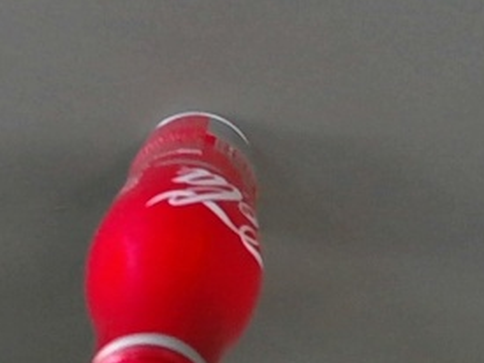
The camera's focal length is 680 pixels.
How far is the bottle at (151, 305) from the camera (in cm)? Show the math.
Real size ≈ 4.0 cm
Endpoints: (85, 289), (244, 329)
Size in pixels = √((244 - 85)² + (329 - 289)²) = 164 px
Depth = focal length × real size / size in pixels = 680 × 4.0 / 164 = 16.6 cm
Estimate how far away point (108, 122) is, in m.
0.29
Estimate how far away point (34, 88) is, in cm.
28.9
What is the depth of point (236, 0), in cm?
28.2
